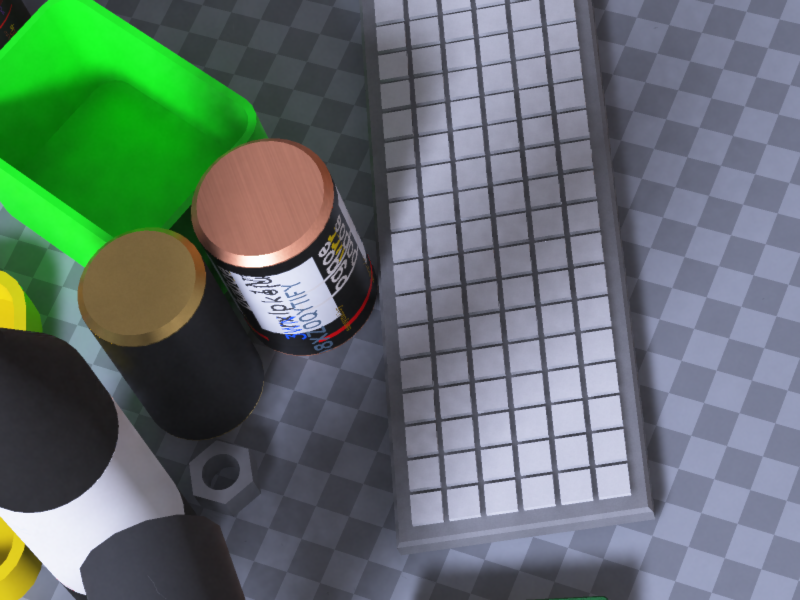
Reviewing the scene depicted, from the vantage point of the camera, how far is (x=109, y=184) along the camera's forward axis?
4.779 feet

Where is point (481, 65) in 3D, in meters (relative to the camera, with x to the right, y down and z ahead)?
(0.045, -0.129, 1.428)

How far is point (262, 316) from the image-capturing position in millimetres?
1344

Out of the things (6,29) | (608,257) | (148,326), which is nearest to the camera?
(148,326)

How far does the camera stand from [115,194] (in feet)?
4.77

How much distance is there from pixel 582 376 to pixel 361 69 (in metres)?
0.24

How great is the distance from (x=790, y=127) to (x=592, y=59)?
0.374ft

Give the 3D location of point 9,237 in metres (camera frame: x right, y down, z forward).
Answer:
(-0.219, -0.035, 1.458)

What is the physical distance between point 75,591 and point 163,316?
0.15 meters

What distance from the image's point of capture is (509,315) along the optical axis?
1350mm

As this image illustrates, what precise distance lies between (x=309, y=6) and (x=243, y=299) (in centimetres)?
22.8

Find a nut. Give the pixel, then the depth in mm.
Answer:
(220, 461), 1356 mm

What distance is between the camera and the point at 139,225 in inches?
56.69

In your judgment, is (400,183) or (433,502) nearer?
(433,502)

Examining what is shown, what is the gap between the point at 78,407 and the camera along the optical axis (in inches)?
46.19

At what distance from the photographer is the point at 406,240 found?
1.38 metres

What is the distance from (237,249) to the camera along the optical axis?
1.29 m

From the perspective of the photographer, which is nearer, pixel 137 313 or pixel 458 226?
pixel 137 313
